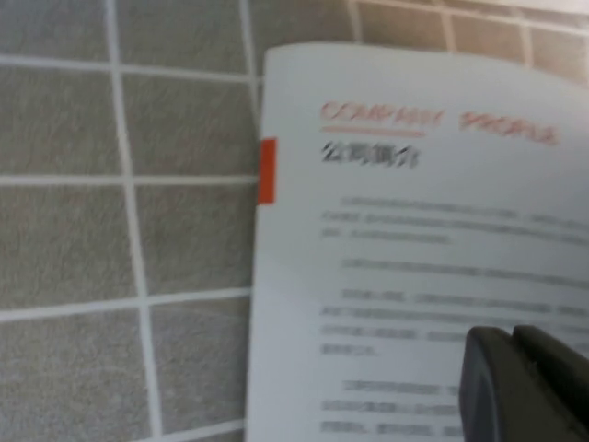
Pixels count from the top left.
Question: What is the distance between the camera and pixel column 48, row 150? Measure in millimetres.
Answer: 200 millimetres

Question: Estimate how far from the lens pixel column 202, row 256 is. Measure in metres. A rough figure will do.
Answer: 0.21 metres

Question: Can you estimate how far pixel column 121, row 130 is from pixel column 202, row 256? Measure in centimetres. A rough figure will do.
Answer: 6 centimetres

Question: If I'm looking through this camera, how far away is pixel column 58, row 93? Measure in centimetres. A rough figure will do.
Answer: 21 centimetres

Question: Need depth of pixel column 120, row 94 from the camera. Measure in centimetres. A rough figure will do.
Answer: 22 centimetres

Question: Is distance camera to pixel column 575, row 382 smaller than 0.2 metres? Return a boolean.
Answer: true

